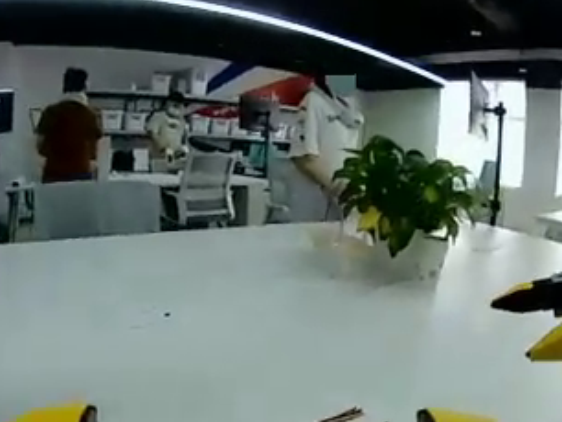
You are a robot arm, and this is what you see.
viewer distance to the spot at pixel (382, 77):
6.7 m
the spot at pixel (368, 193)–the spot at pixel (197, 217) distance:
2.4 m
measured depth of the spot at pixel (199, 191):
3.1 m
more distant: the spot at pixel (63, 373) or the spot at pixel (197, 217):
the spot at pixel (197, 217)
